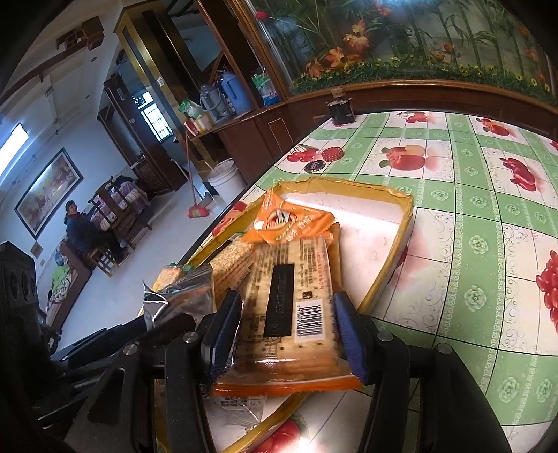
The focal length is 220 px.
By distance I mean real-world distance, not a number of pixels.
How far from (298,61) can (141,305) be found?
224.7 centimetres

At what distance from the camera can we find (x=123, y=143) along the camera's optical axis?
121.47 inches

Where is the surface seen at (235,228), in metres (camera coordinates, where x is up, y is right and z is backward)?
(0.015, -0.062, -0.266)

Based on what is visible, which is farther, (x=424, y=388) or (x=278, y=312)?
(x=278, y=312)

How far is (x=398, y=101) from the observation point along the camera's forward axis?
822mm

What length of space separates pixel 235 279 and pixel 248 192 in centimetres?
18.2

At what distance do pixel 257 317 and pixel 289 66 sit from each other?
4.821 feet

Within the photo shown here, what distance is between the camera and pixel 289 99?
3.794ft

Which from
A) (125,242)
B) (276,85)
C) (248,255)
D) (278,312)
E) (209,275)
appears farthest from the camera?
(125,242)

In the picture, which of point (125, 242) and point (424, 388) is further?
point (125, 242)

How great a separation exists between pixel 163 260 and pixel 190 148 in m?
1.171

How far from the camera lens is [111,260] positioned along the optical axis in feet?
7.743

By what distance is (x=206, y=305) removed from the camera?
15.7 centimetres

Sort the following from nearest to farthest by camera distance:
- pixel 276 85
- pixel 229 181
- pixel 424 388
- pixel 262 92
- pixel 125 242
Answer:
pixel 424 388
pixel 276 85
pixel 262 92
pixel 229 181
pixel 125 242

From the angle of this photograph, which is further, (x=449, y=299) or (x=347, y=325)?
(x=449, y=299)

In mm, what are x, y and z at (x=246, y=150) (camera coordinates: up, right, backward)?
(673, -289, -1488)

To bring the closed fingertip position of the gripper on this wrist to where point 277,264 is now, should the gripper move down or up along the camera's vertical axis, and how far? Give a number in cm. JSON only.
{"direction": "up", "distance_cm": 1.9}

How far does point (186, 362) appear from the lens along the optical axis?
0.061 metres

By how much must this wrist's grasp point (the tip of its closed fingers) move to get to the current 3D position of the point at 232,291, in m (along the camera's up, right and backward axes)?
(0.007, -0.031, 0.013)

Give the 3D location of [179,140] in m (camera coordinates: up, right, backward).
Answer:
(1.076, -1.141, -1.948)

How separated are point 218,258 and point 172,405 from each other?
18.3cm

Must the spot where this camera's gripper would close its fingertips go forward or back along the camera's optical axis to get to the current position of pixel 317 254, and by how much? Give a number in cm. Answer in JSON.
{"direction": "forward", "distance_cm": 2.4}

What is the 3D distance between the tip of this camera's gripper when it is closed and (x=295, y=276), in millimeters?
17

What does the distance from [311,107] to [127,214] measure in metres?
2.773

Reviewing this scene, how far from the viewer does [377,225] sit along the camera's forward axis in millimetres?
210

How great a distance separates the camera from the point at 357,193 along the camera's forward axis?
8.20 inches

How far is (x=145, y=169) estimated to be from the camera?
3.183m
